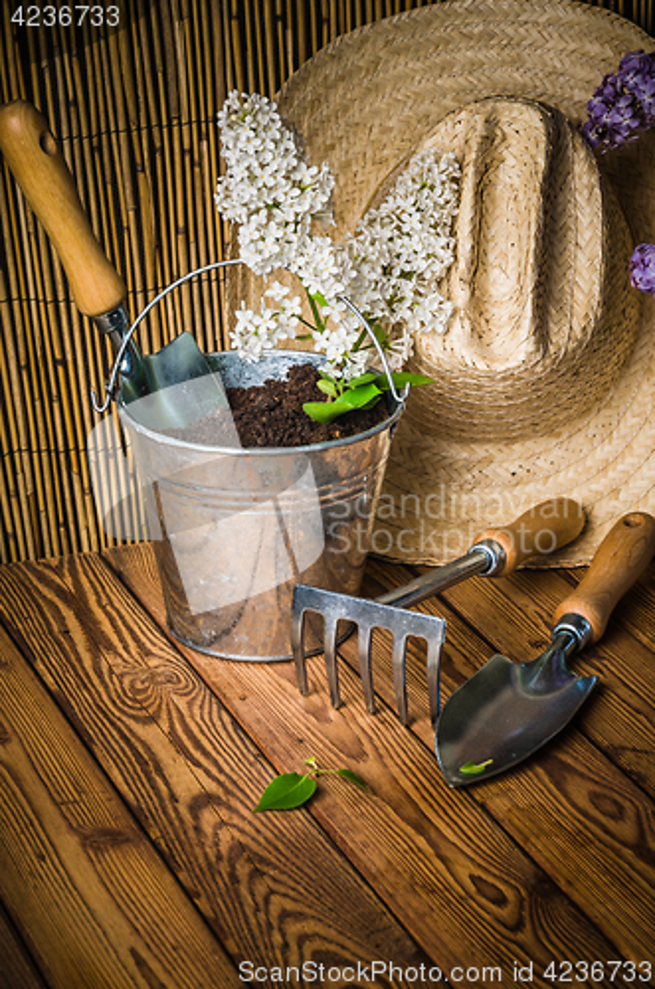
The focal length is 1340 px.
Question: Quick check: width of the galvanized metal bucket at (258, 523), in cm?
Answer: 15 centimeters

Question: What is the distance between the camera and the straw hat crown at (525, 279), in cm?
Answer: 85 centimeters

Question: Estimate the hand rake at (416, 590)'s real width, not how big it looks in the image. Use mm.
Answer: 92 millimeters

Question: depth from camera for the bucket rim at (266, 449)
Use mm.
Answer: 766 millimeters

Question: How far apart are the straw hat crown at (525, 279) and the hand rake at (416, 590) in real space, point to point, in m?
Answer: 0.21 meters

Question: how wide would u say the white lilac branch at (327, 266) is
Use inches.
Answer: 6 inches

